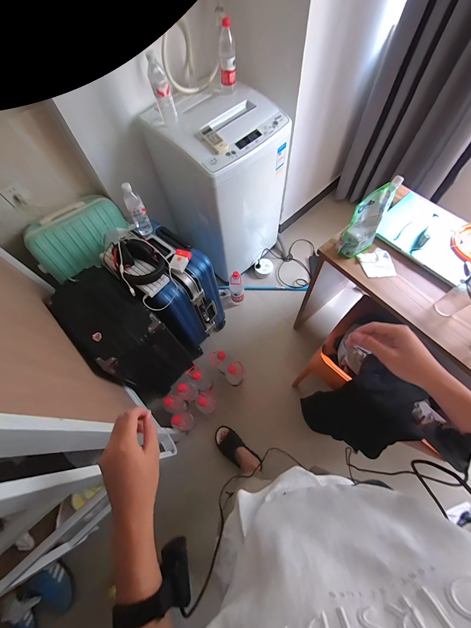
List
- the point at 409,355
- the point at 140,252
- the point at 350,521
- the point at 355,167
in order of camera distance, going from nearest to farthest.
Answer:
the point at 350,521 → the point at 409,355 → the point at 140,252 → the point at 355,167

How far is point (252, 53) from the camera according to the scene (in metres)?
1.12

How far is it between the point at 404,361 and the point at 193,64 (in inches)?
59.53

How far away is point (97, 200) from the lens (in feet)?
4.05

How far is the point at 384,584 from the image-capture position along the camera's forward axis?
0.21 metres

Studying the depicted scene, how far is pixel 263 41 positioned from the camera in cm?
107.5

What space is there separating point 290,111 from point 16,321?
1.40 m

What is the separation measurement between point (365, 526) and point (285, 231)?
193.7 cm

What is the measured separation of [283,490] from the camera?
0.54m

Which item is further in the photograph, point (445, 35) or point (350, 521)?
point (445, 35)

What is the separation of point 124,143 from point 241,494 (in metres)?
1.43

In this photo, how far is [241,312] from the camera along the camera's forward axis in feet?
5.79

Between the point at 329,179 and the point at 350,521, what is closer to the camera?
the point at 350,521

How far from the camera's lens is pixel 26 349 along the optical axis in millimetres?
655

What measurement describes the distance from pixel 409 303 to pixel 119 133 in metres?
1.34

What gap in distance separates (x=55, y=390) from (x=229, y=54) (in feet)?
4.51

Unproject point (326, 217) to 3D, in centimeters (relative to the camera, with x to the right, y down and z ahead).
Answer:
(76.4, -80.9, 220.6)

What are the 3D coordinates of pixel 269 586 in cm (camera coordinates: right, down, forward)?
(3.3, 26.0, 25.0)

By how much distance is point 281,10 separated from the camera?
3.213 ft

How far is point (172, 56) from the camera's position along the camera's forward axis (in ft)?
3.81

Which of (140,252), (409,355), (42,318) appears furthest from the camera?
(140,252)

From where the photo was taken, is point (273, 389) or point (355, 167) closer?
point (273, 389)

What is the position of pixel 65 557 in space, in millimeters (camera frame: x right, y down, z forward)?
(-812, 1165, 1254)
